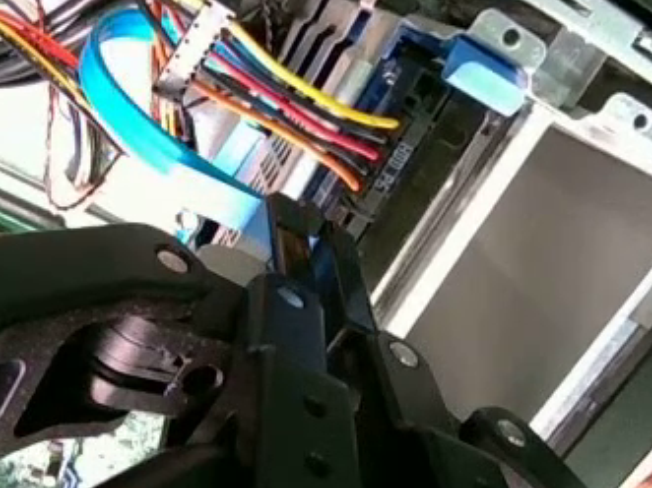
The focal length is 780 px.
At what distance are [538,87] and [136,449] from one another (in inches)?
9.94

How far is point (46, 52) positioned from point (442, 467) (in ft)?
0.607

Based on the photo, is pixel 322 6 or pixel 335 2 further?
pixel 322 6

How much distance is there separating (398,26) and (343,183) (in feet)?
0.119

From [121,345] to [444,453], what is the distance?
0.046m

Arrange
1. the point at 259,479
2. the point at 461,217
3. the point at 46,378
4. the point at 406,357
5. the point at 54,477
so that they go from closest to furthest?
the point at 259,479 < the point at 46,378 < the point at 406,357 < the point at 461,217 < the point at 54,477

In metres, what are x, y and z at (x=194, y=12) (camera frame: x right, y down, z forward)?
(-0.025, -0.043, 0.147)

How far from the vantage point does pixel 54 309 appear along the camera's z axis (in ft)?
0.295

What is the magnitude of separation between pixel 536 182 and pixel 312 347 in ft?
0.631

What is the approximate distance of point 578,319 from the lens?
230 millimetres

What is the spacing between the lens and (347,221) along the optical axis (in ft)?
0.594

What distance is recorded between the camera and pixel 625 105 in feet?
0.580

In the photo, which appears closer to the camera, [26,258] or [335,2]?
[26,258]

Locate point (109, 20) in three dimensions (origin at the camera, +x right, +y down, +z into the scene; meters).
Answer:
(-0.049, -0.051, 0.177)

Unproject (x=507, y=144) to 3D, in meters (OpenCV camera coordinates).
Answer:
(0.040, -0.022, 0.181)

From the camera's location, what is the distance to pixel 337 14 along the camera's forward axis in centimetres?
23.0

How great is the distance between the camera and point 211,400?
11.4 centimetres

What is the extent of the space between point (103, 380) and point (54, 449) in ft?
0.871

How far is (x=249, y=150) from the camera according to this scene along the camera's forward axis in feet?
0.792

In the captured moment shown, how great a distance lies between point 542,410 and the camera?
0.628 ft

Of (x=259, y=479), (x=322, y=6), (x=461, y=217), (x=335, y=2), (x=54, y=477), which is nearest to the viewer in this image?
(x=259, y=479)

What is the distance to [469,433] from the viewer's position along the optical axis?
4.78 inches

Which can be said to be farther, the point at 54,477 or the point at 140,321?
the point at 54,477
